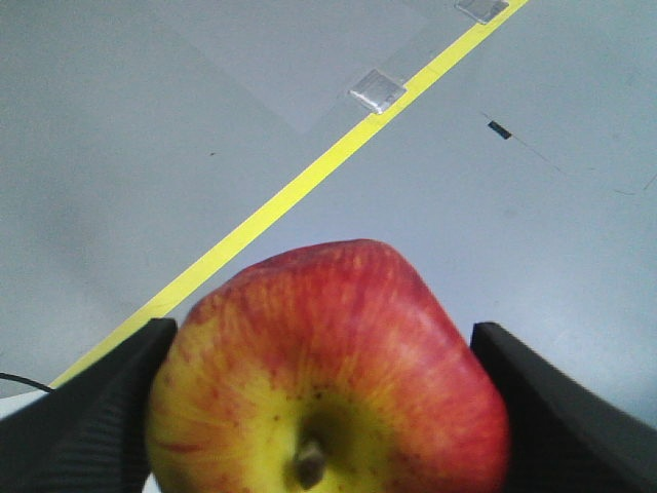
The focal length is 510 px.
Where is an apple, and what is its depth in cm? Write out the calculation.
Pixel: (320, 374)
Opposite edges: (161, 366), (479, 366)
Apparent span = 479 - 161 = 318 px
Actual span ≈ 6.1 cm
Distance = focal length · actual span / apparent span = 510 · 6.1 / 318 = 9.8 cm
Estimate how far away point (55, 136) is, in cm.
136.4
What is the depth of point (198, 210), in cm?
125.5
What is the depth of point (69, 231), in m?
1.238
